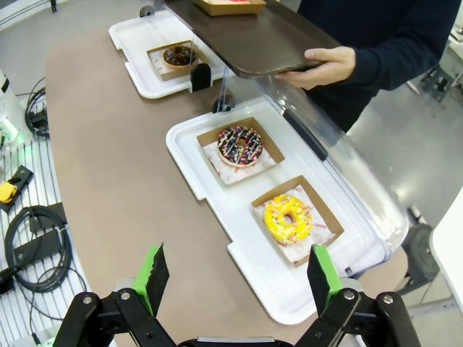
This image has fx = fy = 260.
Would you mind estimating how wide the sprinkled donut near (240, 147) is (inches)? 3.6 inches.
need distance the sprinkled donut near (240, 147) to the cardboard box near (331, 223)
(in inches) 9.3 inches.
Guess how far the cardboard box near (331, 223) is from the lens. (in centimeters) 48.1 centimeters.
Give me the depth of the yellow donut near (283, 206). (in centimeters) 46.7 centimeters.
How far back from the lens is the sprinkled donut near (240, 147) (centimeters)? 52.5 centimeters.
